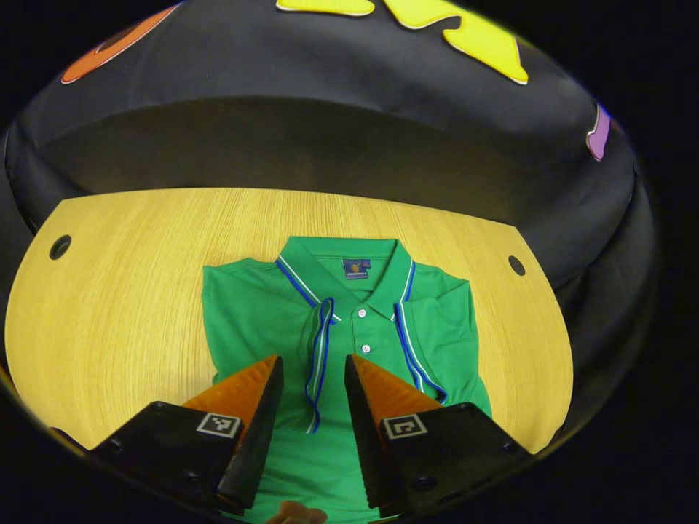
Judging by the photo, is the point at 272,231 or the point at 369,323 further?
the point at 272,231

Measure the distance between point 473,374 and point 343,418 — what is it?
158mm

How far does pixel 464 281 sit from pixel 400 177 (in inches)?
7.66

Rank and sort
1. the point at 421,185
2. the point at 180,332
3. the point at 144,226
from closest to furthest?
1. the point at 180,332
2. the point at 144,226
3. the point at 421,185

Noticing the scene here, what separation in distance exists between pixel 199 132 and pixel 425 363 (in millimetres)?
404

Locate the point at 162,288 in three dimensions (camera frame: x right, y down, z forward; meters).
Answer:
(-0.196, 0.031, 0.186)

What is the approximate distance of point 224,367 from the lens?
15.8 cm

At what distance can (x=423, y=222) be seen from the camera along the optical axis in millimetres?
368

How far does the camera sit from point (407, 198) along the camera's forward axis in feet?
1.213

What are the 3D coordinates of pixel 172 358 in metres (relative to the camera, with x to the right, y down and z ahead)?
(-0.157, 0.099, 0.148)

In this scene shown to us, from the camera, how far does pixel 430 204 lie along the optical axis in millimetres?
386

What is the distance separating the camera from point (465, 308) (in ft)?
0.875

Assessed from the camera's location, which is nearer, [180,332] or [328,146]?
[180,332]

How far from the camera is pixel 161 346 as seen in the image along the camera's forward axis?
150 millimetres

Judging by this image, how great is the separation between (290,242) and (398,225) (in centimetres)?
17.0

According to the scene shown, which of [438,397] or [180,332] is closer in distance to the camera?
[180,332]

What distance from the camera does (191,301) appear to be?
0.188 m

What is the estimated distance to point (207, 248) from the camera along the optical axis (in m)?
0.236

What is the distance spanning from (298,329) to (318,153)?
24.5 cm

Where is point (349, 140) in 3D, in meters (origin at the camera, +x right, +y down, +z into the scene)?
(0.005, -0.176, 0.261)

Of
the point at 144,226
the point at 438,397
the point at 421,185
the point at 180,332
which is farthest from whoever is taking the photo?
the point at 421,185

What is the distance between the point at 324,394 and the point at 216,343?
0.108 metres

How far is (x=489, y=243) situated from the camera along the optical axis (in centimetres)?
38.8
